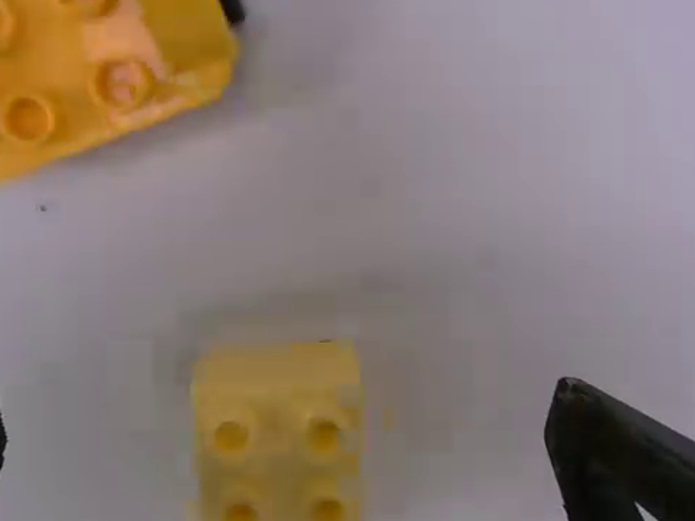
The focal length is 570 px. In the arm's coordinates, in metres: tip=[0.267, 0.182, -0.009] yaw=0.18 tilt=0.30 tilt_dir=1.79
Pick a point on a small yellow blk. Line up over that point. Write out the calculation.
Small yellow blk: pixel (279, 446)
Where the gripper would land: (273, 399)
Gap right in the picture: about 0.002 m
Gap up in the picture: about -0.008 m
Picture right, in the arm's axes = (cos(yaw), sin(yaw)) = (cos(0.18), sin(0.18)) = (0.984, 0.179)
Picture up, in the arm's axes = (-sin(yaw), cos(yaw)) = (-0.179, 0.984)
Move = gap right * picture right + gap up * picture up = 0.002 * (0.984, 0.179) + (-0.008) * (-0.179, 0.984) = (0.003, -0.008) m
Target = tip + move = (0.267, 0.182) + (0.003, -0.008) = (0.270, 0.174) m
Length of the move = sqrt(0.003^2 + (-0.008)^2) = 0.009 m
Already lined up (within 0.02 m)? 0.009 < 0.02, so yes
